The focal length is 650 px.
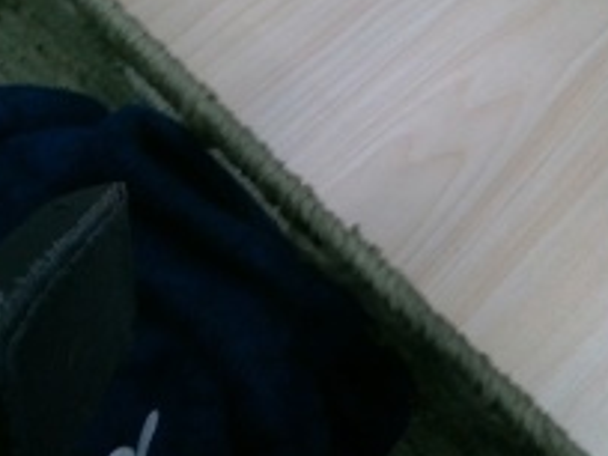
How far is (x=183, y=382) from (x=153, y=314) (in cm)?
1.7

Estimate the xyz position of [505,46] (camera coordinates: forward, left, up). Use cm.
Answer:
(29.3, -9.4, 8.5)

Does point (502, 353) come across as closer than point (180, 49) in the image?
Yes

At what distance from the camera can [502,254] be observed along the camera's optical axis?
0.26 meters

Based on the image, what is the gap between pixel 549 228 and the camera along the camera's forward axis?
0.873 ft

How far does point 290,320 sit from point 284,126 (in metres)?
0.14

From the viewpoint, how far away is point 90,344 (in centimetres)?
8.4

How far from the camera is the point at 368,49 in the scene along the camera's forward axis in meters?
0.29

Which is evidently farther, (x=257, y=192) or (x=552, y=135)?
(x=552, y=135)

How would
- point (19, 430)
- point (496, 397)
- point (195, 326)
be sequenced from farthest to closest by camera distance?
point (195, 326) → point (496, 397) → point (19, 430)

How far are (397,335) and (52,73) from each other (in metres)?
0.21

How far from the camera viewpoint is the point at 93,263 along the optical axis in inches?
3.26

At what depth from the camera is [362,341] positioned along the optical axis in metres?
0.18

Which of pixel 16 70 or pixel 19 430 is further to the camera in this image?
pixel 16 70

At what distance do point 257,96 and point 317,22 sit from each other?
48mm

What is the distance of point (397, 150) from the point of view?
0.28 meters

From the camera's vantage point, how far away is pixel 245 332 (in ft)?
0.51

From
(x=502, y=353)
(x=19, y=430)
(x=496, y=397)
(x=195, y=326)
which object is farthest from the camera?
(x=502, y=353)

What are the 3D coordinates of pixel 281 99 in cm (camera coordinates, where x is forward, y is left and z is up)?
(28.9, 1.0, 5.8)

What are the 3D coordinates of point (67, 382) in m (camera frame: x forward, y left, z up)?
(0.078, 0.028, -0.018)

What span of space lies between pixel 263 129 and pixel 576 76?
145mm

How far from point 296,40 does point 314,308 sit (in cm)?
17.1

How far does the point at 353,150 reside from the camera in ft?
0.92
